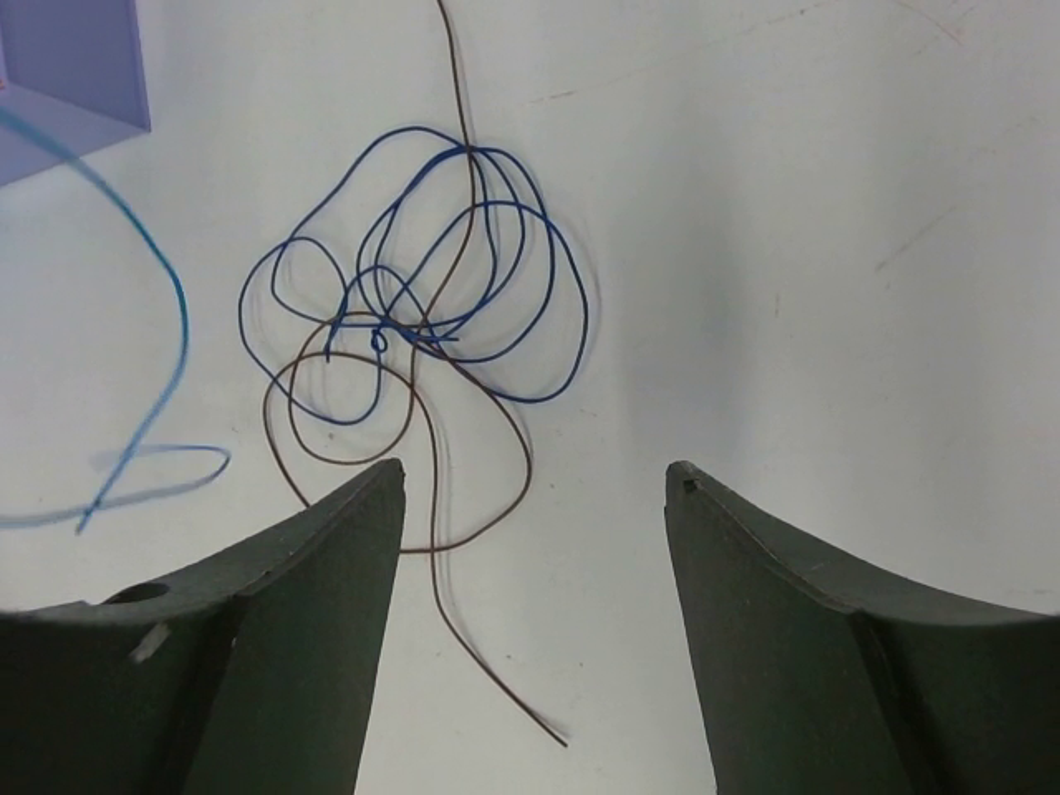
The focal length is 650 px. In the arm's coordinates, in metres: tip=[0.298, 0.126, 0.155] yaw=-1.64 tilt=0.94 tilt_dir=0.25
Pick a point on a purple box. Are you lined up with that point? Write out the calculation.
Purple box: at (72, 67)
Where the gripper would land if it went straight down: (665, 438)
Gap right in the picture ≈ -0.301 m
Gap up in the picture ≈ 0.194 m
Picture right, in the arm's axes = (cos(yaw), sin(yaw)) = (cos(-1.64), sin(-1.64)) = (-0.069, -0.998)
Picture up, in the arm's axes = (-sin(yaw), cos(yaw)) = (0.998, -0.069)
Move = gap right · picture right + gap up · picture up = -0.301 · (-0.069, -0.998) + 0.194 · (0.998, -0.069) = (0.214, 0.287) m
Target = tip + move = (0.298, 0.126) + (0.214, 0.287) = (0.512, 0.413) m
Distance to move = √(0.214² + 0.287²) = 0.358 m
Lined up (within 0.02 m)? 0.358 ≥ 0.02, so no
